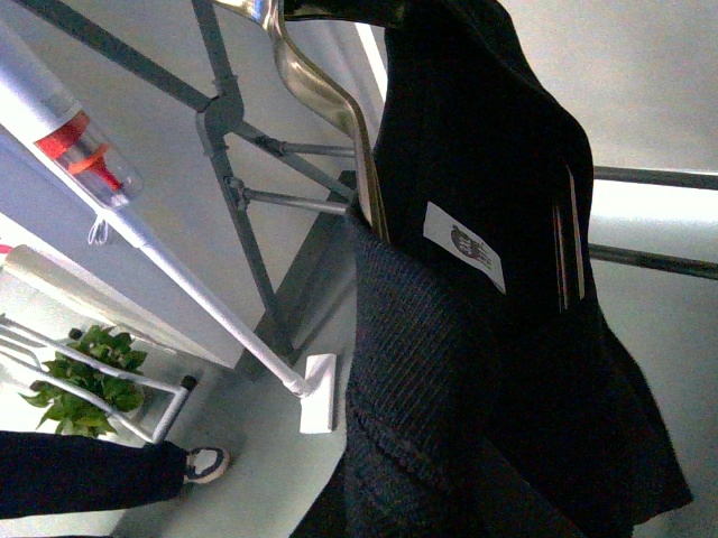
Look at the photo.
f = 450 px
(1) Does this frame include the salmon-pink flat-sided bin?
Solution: Nope.
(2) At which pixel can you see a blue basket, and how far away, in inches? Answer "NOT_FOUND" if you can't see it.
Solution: NOT_FOUND
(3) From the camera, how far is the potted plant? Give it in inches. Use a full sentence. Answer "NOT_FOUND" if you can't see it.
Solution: Relative to the camera, the potted plant sits at a depth of 52 in.
